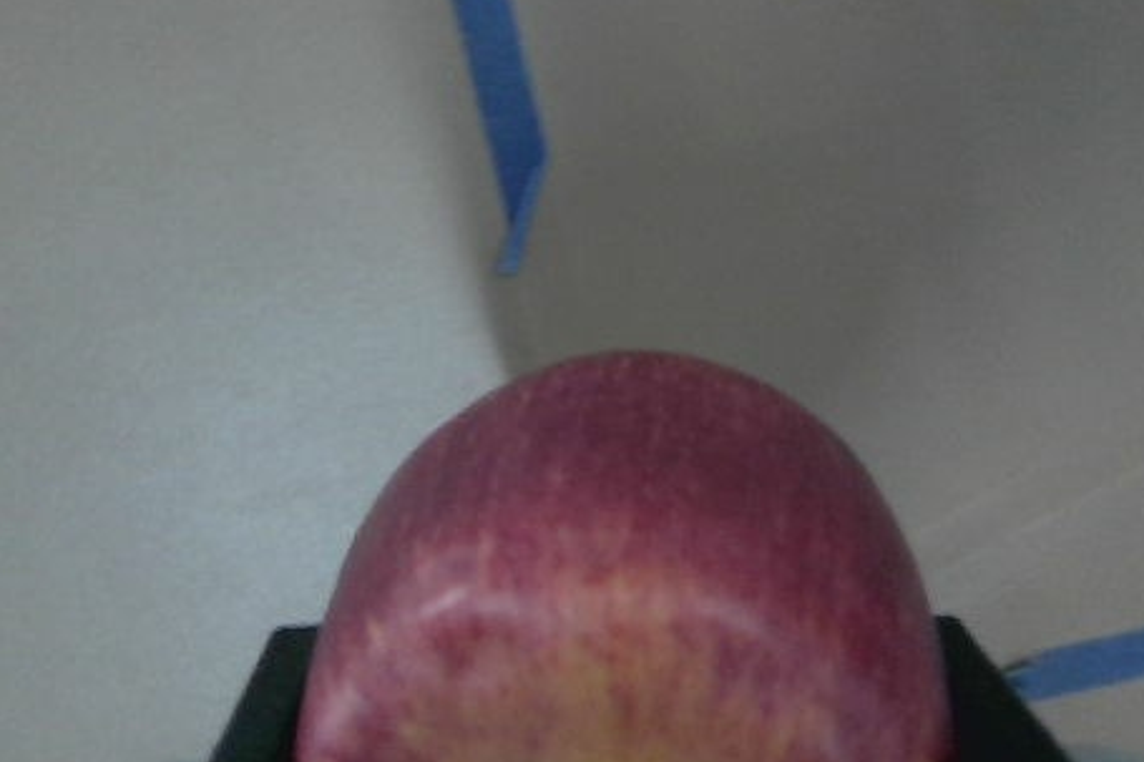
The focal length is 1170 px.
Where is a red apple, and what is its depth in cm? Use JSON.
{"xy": [627, 622], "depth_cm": 12.0}
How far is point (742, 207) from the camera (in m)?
0.21
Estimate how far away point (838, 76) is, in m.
0.21
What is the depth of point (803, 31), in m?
0.20
